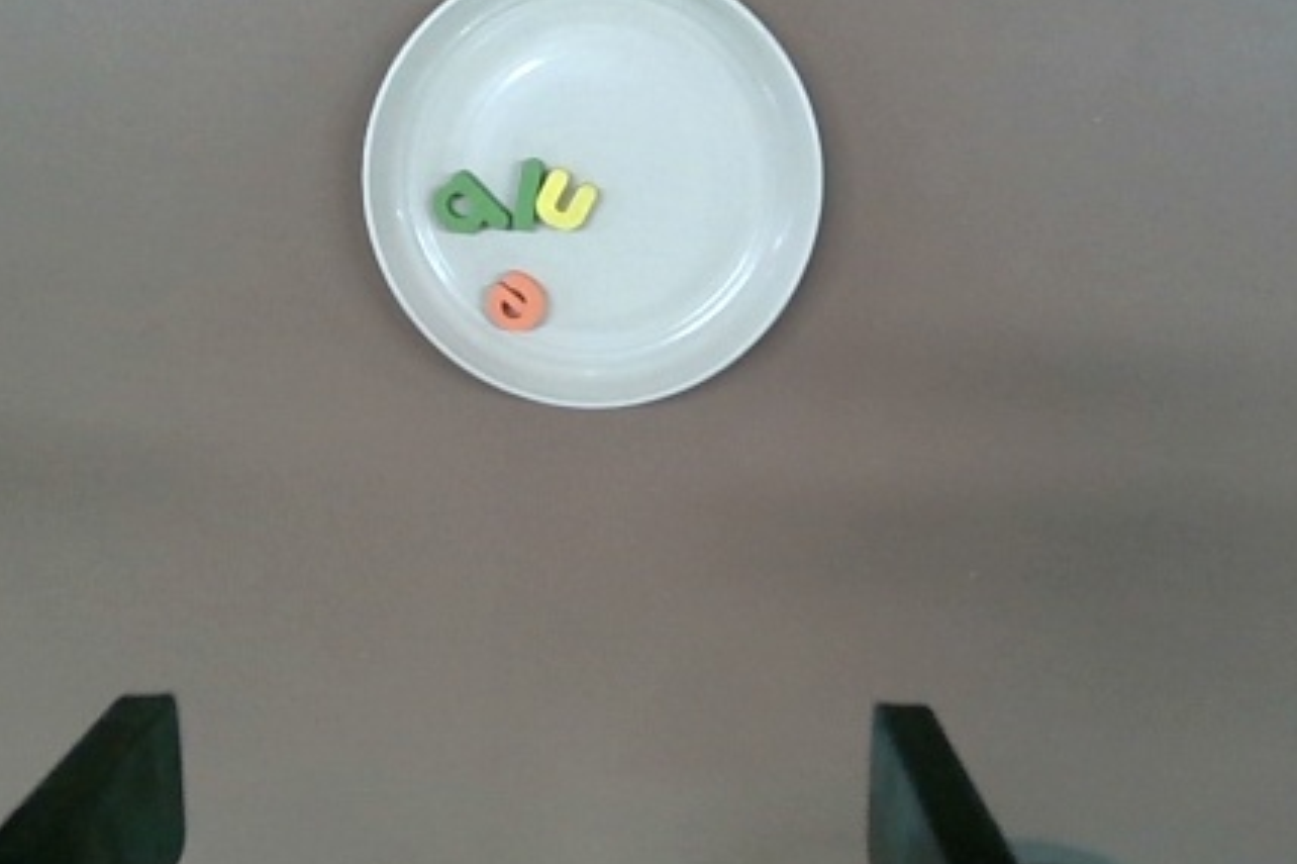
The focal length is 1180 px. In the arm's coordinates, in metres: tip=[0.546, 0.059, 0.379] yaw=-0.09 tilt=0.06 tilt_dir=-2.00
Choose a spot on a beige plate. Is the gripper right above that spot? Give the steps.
Beige plate: at (668, 86)
Going straight down, the gripper lands at: (599, 286)
Error right in the picture: about 0.032 m
Error up in the picture: about 0.089 m
Picture right, in the arm's axes = (cos(yaw), sin(yaw)) = (cos(-0.09), sin(-0.09)) = (0.996, -0.090)
Picture up, in the arm's axes = (-sin(yaw), cos(yaw)) = (0.090, 0.996)
Move = error right * picture right + error up * picture up = 0.032 * (0.996, -0.090) + 0.089 * (0.090, 0.996) = (0.040, 0.086) m
Goal = tip + move = (0.546, 0.059) + (0.040, 0.086) = (0.586, 0.145) m
Length of the move = sqrt(0.040^2 + 0.086^2) = 0.095 m
Lined up (within 0.02 m)? 0.095 >= 0.02, so no
